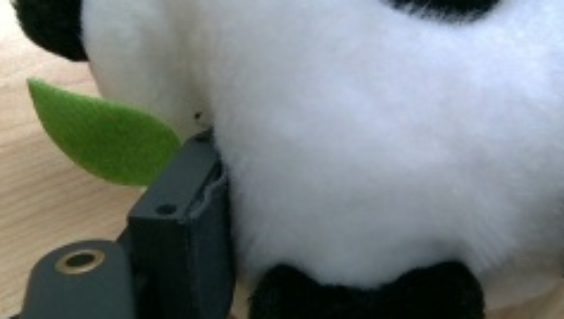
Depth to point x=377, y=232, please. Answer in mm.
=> 75
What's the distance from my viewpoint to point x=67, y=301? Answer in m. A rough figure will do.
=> 0.06
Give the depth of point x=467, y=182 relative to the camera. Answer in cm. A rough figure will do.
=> 8
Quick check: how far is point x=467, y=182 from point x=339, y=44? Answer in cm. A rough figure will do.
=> 3
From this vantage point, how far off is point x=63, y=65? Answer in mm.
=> 181
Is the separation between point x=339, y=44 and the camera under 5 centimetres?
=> no
